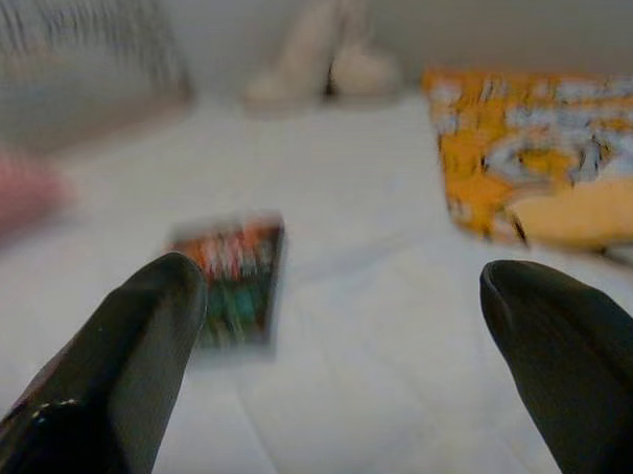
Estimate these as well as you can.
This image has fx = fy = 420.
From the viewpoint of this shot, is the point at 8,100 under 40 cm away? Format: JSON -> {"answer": false}
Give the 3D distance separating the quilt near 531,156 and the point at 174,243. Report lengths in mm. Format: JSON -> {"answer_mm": 553}
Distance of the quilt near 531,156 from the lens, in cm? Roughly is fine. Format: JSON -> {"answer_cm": 67}
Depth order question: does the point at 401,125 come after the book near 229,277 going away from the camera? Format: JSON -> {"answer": true}
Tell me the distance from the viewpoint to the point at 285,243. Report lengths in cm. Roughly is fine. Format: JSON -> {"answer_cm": 52}
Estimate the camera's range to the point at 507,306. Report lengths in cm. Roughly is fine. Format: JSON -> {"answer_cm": 9}
